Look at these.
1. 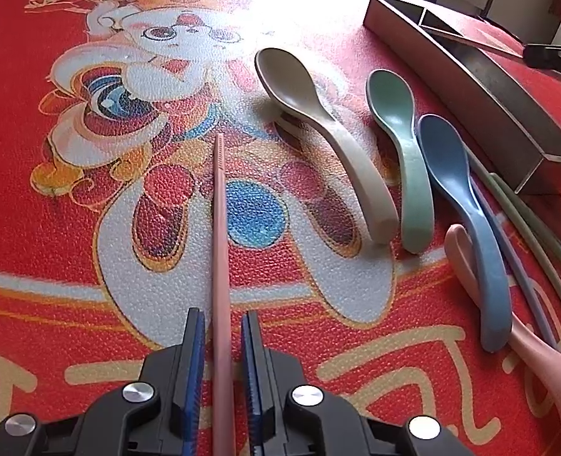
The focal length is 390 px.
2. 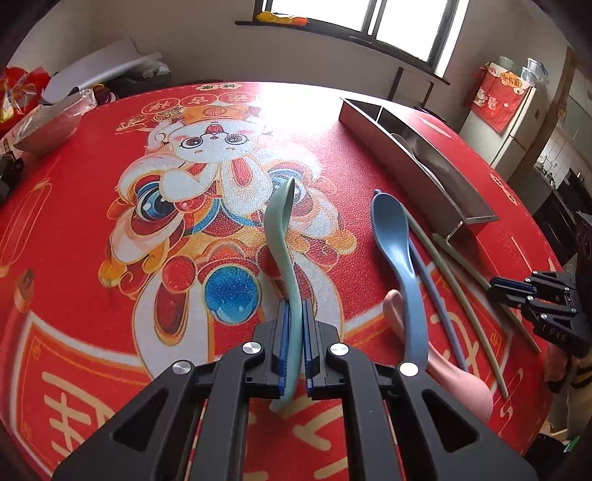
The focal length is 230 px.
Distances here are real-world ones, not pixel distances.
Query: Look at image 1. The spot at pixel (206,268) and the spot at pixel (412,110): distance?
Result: About 181 millimetres.
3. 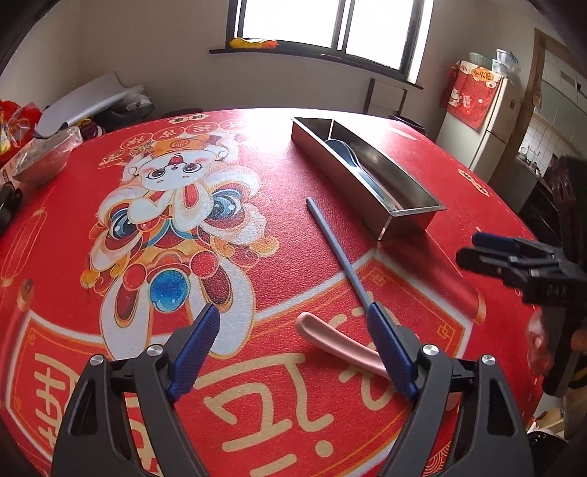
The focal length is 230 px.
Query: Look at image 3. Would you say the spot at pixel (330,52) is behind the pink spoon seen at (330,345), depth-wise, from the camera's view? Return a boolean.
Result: True
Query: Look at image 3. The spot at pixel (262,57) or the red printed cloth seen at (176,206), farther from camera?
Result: The spot at pixel (262,57) is further away.
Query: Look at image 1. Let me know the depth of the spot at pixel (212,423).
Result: That's 110 millimetres.
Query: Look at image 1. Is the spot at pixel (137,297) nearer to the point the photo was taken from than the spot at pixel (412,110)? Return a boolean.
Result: True
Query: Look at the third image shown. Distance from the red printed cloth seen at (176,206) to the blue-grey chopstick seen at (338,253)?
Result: 175 millimetres
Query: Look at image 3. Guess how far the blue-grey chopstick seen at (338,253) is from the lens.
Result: That's 195 millimetres.
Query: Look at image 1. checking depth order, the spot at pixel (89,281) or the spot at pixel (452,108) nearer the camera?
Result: The spot at pixel (89,281), by the look of it.
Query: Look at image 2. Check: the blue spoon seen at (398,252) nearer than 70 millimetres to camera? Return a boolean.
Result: False
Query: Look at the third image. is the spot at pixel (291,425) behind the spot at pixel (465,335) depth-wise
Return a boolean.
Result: False
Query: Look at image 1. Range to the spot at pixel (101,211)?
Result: 150 millimetres from the camera.
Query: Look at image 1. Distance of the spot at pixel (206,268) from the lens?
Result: Depth: 146 millimetres.
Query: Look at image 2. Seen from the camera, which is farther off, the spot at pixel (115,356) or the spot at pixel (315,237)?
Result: Looks like the spot at pixel (315,237).
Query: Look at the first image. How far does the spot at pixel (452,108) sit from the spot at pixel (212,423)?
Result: 293 millimetres
